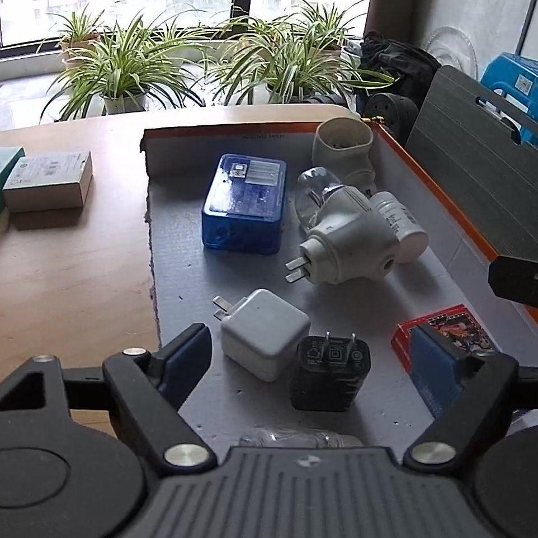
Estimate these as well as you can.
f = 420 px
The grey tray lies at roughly 28.9 centimeters from the camera.
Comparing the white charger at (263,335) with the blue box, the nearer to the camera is the white charger.
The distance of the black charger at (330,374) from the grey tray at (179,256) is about 15.3 centimeters.
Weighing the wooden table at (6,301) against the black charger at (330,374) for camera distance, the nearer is the black charger.
